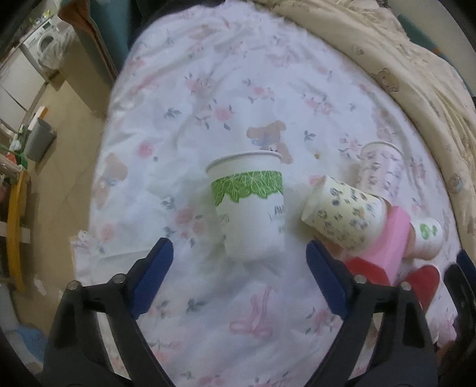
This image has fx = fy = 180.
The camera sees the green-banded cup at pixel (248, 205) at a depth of 13.4 cm.
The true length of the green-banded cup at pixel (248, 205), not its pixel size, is 8.4 cm.
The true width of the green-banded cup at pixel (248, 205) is 5.6 cm.
